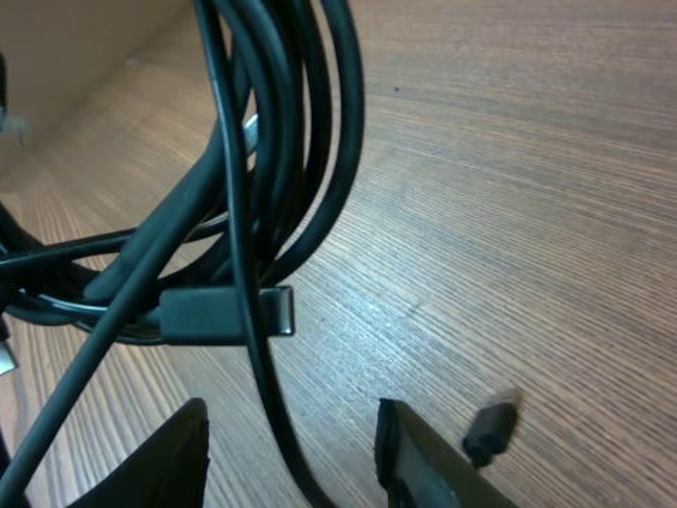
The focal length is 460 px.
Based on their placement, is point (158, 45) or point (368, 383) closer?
point (368, 383)

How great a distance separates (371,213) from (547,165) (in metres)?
0.108

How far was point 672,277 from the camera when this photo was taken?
21.5 cm

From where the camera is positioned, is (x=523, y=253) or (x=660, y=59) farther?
(x=660, y=59)

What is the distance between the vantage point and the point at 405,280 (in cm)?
27.0

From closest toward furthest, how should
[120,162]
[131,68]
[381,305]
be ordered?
[381,305], [120,162], [131,68]

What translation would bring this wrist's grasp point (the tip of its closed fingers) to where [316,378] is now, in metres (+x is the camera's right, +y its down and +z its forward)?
(-0.004, 0.035, 0.161)

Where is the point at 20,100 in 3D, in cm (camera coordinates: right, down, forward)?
(-49.6, -23.9, 66.7)

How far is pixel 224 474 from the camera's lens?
0.244m

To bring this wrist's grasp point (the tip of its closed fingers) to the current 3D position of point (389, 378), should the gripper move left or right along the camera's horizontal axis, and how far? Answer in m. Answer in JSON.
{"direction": "right", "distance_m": 0.035}

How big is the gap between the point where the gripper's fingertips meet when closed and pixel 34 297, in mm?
65

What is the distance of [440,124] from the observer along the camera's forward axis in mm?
332

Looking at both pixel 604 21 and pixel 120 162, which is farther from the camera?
pixel 120 162

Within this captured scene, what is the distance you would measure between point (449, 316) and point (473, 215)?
0.068m

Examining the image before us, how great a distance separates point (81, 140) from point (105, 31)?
215 mm

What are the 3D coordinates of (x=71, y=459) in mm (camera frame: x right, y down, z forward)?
(-181, 139, 293)

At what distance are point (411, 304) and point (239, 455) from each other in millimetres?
126

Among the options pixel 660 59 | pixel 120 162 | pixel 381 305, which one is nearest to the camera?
pixel 381 305

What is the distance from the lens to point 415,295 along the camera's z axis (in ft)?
0.857

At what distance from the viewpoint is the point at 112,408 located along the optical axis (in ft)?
0.999

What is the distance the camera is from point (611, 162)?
26.0 centimetres

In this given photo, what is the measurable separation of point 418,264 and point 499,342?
0.065 m

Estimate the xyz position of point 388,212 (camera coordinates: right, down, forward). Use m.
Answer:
(0.032, -0.027, 0.305)

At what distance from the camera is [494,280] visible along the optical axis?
24.8cm

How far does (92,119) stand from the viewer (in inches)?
25.47

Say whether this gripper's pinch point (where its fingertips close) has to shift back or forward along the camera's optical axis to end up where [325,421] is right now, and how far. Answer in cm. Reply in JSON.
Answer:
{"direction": "forward", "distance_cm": 14.5}

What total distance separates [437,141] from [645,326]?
0.171 meters
